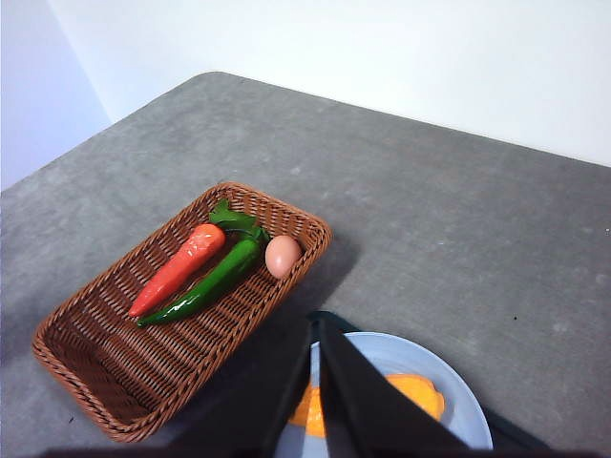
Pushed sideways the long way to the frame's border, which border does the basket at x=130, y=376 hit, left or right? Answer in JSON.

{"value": "right"}

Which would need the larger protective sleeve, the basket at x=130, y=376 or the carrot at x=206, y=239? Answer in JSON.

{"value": "the basket"}

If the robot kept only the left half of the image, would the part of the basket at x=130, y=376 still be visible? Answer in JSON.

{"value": "yes"}

